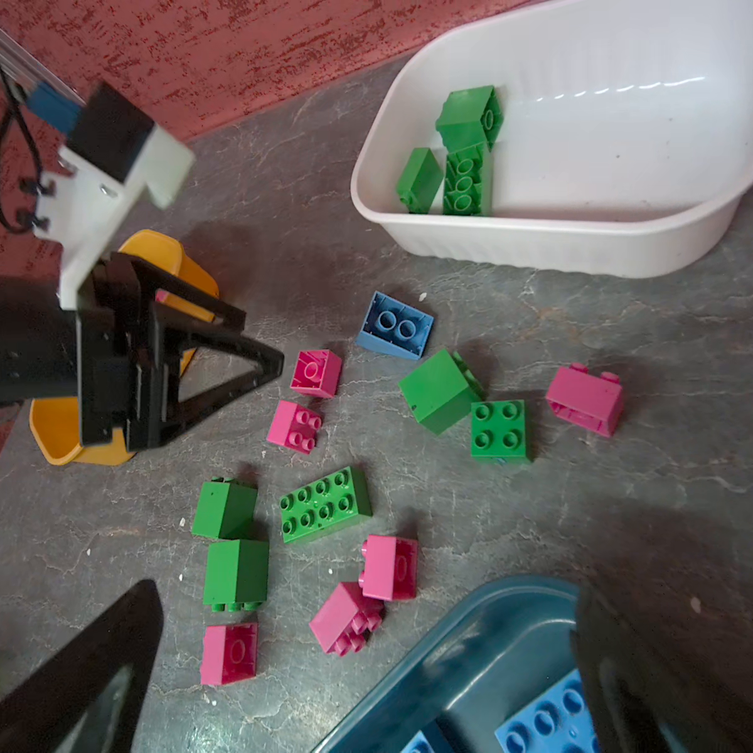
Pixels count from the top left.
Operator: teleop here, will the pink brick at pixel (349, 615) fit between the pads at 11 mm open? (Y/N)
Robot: N.
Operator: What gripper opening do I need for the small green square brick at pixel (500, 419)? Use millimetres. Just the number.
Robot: 31
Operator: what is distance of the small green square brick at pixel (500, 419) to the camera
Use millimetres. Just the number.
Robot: 248
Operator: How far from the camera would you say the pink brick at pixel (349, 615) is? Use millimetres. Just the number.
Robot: 243
